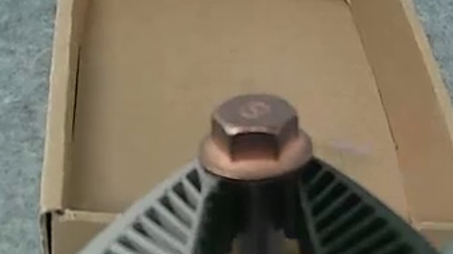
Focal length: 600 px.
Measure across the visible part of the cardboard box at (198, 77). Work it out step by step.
Actual span ~ 16.2 cm
Opposite edges: (50, 86), (434, 64)
Apparent span = sqrt((434 - 50)**2 + (86 - 64)**2) = 385 px
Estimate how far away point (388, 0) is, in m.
0.31
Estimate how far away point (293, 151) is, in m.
0.11
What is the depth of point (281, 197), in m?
0.10
